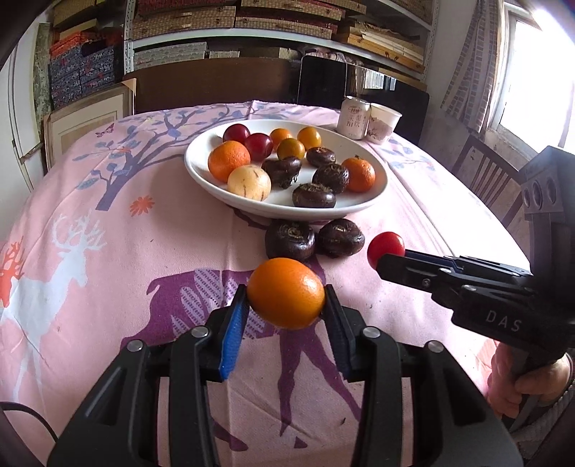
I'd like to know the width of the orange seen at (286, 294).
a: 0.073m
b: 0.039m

b: 0.039m

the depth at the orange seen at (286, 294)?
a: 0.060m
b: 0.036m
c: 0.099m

c: 0.099m

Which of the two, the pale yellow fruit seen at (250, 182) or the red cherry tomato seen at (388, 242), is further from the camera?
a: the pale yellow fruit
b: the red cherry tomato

a: the pale yellow fruit

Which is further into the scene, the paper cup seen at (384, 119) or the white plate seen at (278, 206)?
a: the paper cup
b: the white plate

a: the paper cup

